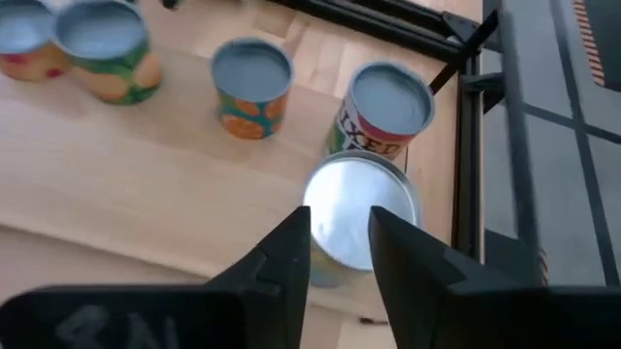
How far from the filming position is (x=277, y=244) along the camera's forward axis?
7.7 centimetres

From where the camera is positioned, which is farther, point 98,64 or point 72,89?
point 72,89

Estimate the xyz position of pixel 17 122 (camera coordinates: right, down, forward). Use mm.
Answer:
(-234, -42, 250)

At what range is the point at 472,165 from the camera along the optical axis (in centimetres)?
34.5

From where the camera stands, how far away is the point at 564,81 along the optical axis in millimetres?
1655

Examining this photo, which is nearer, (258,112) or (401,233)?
(401,233)

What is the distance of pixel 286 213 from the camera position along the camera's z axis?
0.854 ft

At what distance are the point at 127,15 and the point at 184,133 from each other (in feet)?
0.330

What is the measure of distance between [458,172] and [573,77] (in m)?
1.902

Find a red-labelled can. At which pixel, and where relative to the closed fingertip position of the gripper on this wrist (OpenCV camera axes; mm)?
(387, 109), offset (44, -65, 116)

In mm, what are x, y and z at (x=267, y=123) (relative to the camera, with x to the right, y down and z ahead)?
(-36, -43, 265)

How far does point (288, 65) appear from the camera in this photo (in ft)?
0.827

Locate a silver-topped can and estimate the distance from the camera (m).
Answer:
(361, 212), 0.165 m

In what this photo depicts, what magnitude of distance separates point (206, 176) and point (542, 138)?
166.2cm

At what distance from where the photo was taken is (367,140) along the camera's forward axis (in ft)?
0.749

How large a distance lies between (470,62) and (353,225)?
36.4 centimetres

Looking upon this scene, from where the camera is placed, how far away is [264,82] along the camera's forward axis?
24.8 centimetres

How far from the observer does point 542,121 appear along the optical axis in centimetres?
149.3

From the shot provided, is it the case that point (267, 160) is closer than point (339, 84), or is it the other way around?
point (267, 160)
